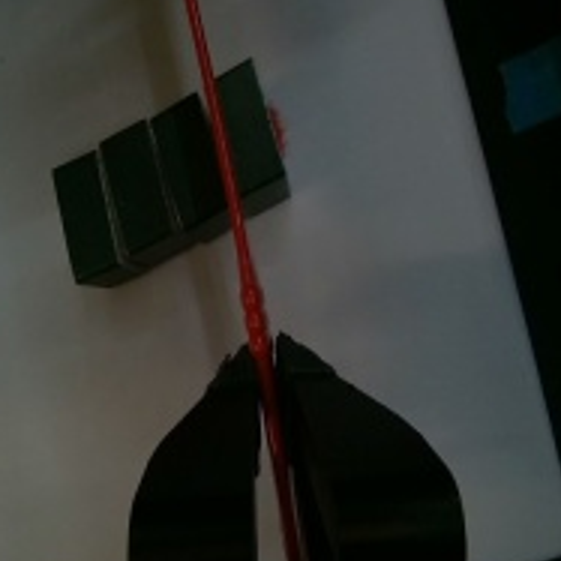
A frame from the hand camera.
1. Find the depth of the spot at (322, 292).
20.9 cm
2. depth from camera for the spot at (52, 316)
21.6 cm
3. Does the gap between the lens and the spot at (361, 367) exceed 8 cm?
yes
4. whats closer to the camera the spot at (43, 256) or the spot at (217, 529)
the spot at (217, 529)
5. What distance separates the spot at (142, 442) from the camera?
21.0 cm
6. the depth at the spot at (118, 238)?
17.6 cm
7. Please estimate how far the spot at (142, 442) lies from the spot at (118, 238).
7.6 cm
